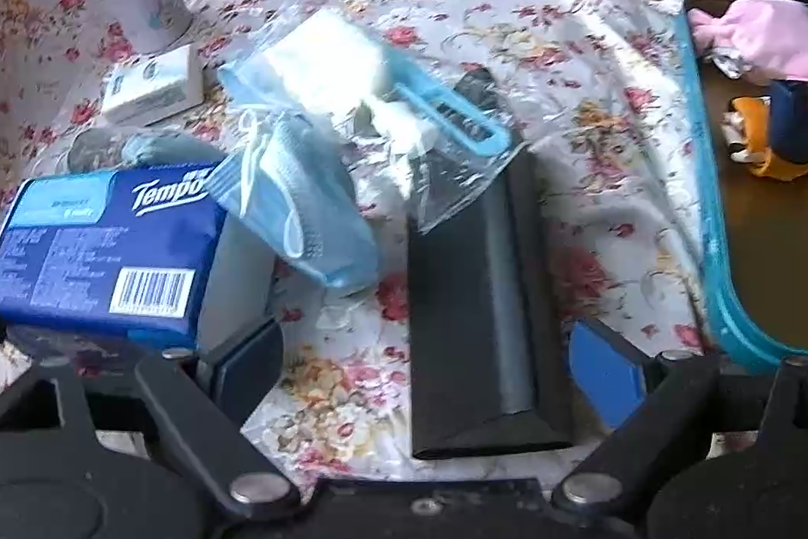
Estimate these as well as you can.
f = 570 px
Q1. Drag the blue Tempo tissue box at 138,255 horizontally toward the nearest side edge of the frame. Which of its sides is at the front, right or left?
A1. left

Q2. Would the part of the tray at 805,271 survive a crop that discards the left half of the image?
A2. yes

